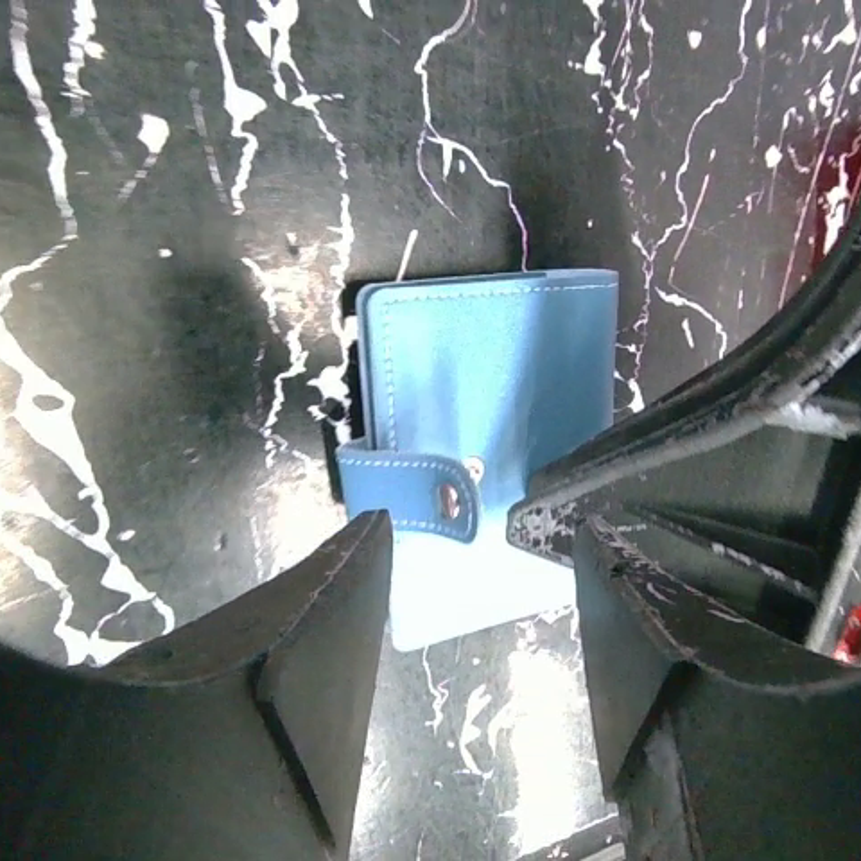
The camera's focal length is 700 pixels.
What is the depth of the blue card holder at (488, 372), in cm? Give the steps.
Actual size ≈ 10.6 cm
Edge pixels: (465, 631), (482, 276)
Size in the image = √((482 − 465)² + (631 − 276)²) = 355 px
Distance = focal length × actual size ÷ size in the image = 700 × 10.6 ÷ 355 = 20.9 cm
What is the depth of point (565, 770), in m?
0.27
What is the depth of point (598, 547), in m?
0.12
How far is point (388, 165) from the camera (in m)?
0.18
